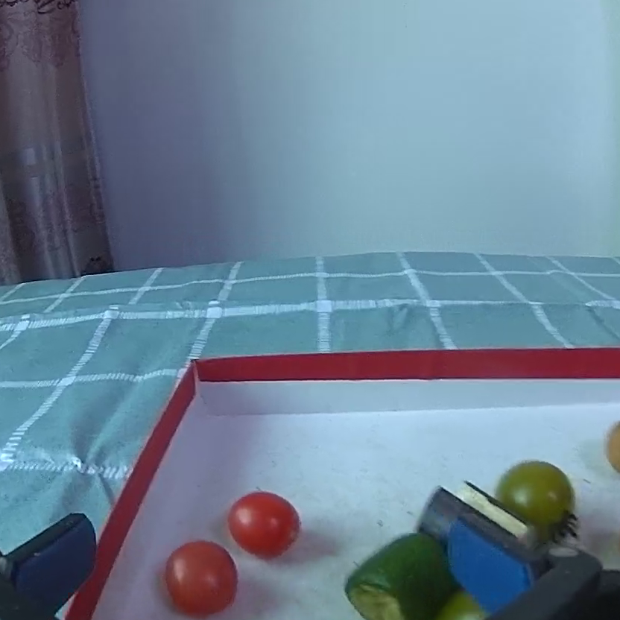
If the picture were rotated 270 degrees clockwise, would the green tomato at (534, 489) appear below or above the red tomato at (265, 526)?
above

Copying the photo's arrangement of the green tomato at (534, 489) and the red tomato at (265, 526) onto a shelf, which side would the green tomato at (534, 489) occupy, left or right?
right

